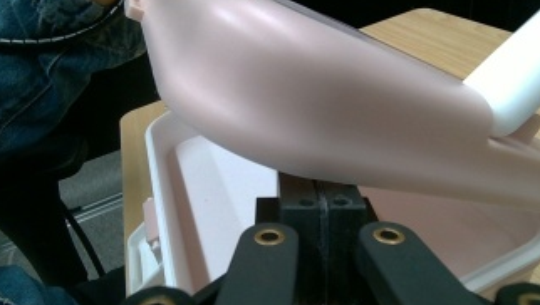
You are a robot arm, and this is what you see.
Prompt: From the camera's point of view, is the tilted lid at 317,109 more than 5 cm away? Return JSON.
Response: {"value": true}

